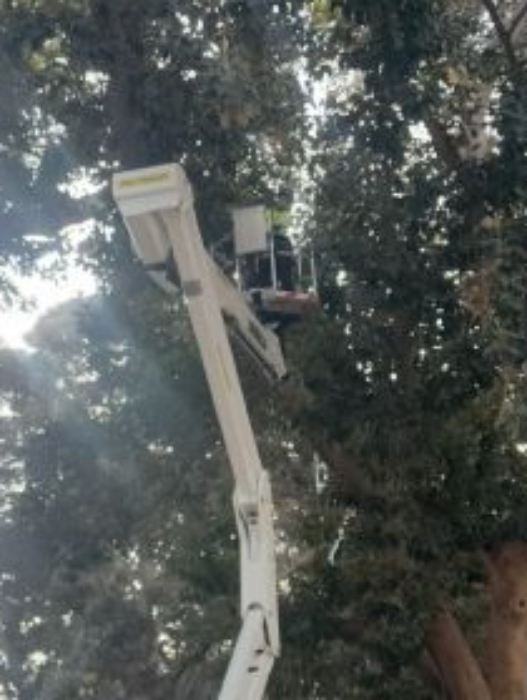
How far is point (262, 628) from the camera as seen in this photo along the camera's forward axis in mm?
8919

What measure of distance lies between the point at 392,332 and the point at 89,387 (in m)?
7.90

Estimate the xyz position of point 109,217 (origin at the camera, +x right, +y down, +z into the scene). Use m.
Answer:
(-1.69, -1.45, 13.81)

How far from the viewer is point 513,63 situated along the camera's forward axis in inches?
450

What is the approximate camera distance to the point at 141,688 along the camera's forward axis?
2410cm

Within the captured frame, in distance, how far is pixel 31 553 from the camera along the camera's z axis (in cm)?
2176

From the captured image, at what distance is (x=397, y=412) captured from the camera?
1284cm

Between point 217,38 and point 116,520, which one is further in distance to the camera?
point 116,520

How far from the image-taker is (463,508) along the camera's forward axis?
41.2ft

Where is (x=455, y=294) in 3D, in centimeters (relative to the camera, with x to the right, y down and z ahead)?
(192, -54, 1228)

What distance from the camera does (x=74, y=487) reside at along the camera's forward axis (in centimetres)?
2023

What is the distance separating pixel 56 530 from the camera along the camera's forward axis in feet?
68.7

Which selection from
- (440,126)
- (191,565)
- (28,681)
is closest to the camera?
(440,126)

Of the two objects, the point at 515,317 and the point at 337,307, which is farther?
the point at 337,307

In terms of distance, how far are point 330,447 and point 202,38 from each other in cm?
448

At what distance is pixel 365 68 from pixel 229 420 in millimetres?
4159

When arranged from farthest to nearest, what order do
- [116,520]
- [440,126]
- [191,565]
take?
1. [116,520]
2. [191,565]
3. [440,126]

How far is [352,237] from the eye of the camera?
12.7m

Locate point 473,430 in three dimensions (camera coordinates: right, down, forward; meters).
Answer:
(2.30, 0.88, 13.39)

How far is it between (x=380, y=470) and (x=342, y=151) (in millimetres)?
3423

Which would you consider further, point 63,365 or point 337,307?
point 63,365

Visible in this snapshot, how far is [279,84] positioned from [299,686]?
7.04m

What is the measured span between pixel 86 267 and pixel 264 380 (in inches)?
114
